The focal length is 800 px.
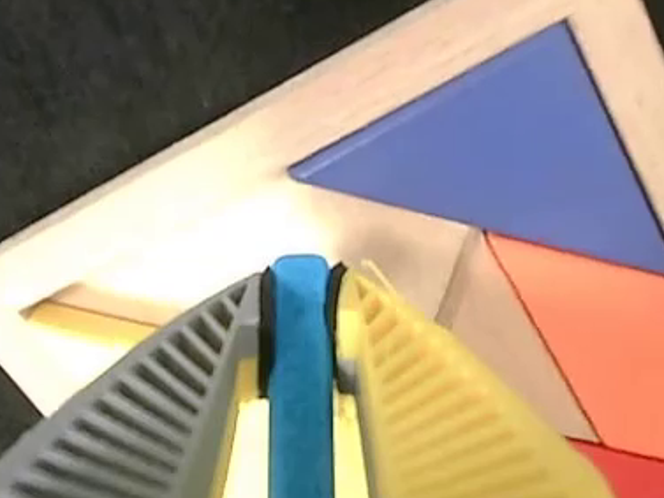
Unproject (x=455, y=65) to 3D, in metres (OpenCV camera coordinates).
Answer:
(0.019, -0.028, 0.120)

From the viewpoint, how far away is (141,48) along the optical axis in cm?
12.4

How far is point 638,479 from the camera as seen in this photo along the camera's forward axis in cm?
15.5

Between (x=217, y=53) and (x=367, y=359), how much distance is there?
5.3 centimetres

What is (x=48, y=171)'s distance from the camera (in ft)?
0.438

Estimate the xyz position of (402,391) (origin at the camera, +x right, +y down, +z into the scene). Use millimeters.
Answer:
(9, 18, 105)

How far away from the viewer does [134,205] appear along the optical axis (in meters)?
0.130

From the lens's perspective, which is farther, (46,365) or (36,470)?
(46,365)

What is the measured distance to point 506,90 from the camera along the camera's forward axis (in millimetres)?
121

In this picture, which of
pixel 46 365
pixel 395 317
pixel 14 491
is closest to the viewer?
pixel 14 491

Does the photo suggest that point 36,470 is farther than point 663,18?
No

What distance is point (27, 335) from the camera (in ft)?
0.464

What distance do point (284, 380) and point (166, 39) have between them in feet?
0.184

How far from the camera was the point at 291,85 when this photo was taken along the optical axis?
0.125m

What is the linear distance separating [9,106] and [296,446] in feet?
0.231

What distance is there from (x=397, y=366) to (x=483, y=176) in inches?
1.41

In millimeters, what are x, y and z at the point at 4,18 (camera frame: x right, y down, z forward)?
(-51, -36, 122)

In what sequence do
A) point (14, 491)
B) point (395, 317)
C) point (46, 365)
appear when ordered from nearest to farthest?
point (14, 491)
point (395, 317)
point (46, 365)

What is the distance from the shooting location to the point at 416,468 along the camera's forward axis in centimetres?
9.2

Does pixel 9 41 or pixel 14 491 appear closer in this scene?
pixel 14 491

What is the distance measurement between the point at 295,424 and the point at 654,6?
0.274ft

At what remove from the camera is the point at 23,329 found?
0.461ft
